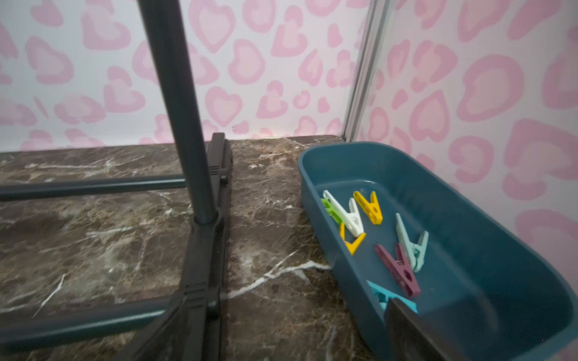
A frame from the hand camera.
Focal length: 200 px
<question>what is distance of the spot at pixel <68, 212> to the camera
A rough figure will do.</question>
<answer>roughly 25 centimetres</answer>
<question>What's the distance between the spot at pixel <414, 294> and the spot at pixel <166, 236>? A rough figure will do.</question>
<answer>roughly 27 centimetres</answer>
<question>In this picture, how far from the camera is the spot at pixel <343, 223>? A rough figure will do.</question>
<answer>roughly 25 centimetres</answer>
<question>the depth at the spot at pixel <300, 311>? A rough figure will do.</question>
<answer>roughly 18 centimetres</answer>
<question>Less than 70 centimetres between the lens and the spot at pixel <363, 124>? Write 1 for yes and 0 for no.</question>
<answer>1</answer>
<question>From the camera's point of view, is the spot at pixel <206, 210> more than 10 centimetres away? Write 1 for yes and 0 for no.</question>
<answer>1</answer>
